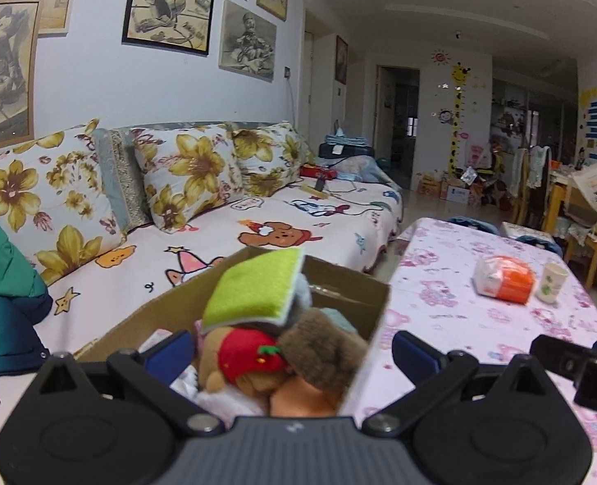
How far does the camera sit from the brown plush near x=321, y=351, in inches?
About 8.0 inches
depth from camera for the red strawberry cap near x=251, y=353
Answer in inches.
About 8.9 inches
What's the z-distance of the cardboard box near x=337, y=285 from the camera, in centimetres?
About 37.2 centimetres
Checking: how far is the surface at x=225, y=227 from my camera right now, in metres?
About 0.977 metres
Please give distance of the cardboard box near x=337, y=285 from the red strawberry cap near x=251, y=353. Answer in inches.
About 6.7 inches
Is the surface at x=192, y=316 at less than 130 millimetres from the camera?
No
